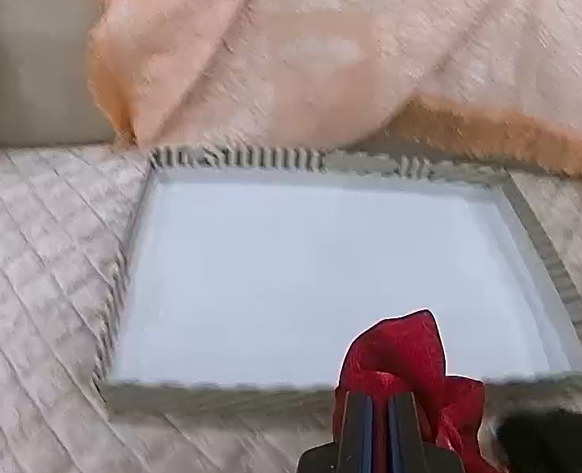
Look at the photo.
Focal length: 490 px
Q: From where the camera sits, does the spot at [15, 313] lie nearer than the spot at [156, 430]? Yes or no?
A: no
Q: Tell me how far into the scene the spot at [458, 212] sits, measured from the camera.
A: approximately 44.1 cm
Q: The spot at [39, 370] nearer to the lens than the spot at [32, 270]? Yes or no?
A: yes
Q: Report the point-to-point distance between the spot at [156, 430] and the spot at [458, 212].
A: approximately 32.4 cm
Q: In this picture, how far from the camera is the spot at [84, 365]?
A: approximately 29.5 cm
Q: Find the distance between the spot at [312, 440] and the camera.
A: approximately 27.0 cm
